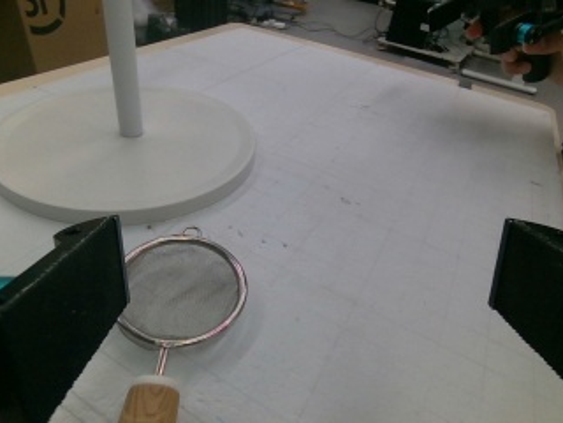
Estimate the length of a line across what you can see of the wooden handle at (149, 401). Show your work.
Real size ≈ 2.0 cm
Endpoints: (125, 401), (178, 401)
Size in pixels = 178 - 125 = 53 px
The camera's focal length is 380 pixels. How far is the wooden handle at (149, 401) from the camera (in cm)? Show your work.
Depth = focal length · real size / size in pixels = 380 · 2.0 / 53 = 14.3 cm
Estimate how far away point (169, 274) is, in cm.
22.2
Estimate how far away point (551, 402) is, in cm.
18.7
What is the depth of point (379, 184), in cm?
32.7
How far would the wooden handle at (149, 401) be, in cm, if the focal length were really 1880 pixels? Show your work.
Depth = focal length · real size / size in pixels = 1880 · 2.0 / 53 = 70.9 cm
